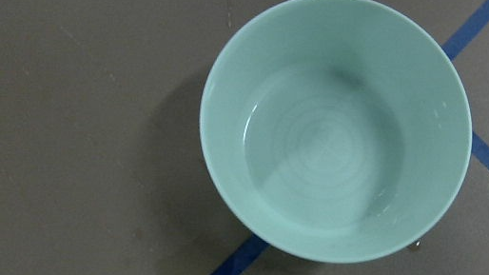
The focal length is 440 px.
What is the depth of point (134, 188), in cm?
22.3
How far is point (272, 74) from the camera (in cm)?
22.6
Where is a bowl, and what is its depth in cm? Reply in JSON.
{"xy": [337, 121], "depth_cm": 23.2}
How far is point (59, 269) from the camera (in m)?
0.213
